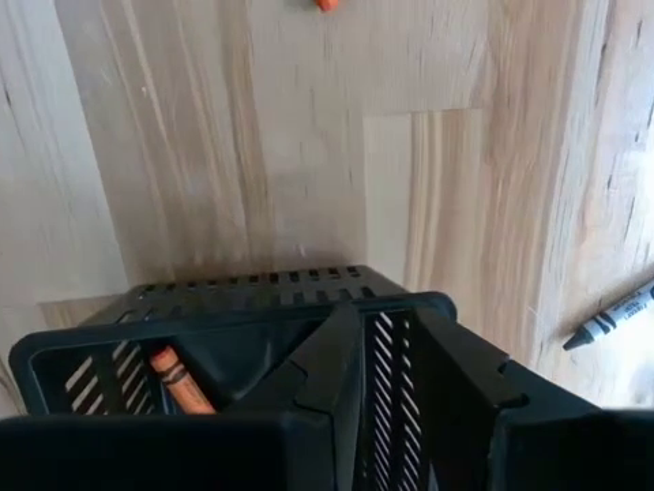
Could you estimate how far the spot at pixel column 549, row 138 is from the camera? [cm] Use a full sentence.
From where the picture was taken, the spot at pixel column 549, row 138 is about 16.2cm away.
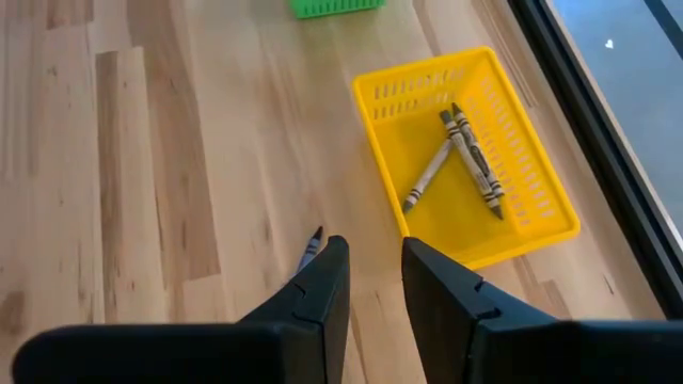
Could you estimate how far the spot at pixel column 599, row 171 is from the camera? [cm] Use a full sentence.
From where the picture was taken, the spot at pixel column 599, row 171 is about 29.1cm away.
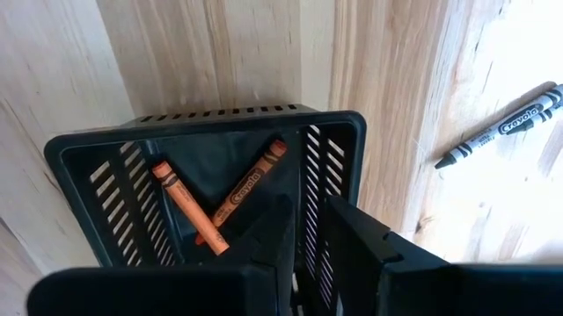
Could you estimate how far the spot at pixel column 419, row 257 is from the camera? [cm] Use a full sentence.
From where the picture was taken, the spot at pixel column 419, row 257 is about 6.2cm away.
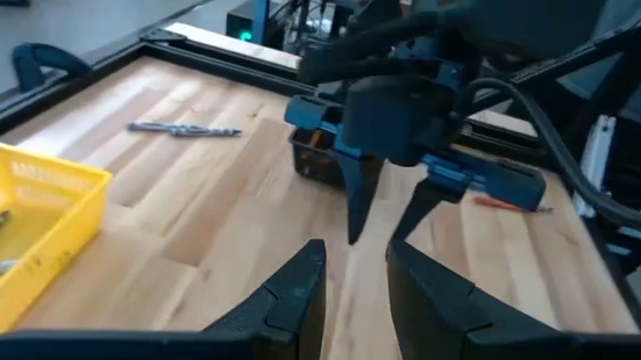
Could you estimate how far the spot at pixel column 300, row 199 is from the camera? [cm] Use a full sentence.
From where the picture was taken, the spot at pixel column 300, row 199 is about 44.3cm away.
